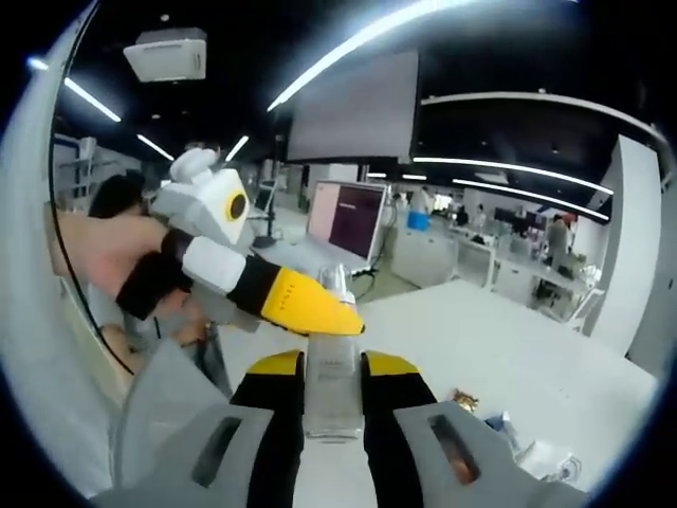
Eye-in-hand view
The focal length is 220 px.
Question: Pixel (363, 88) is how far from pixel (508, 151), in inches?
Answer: 162in

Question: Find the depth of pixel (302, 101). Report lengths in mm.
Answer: 794mm

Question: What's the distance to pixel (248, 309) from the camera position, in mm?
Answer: 104mm

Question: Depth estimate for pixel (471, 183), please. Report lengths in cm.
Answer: 419cm

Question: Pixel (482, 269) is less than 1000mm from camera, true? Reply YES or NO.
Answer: NO

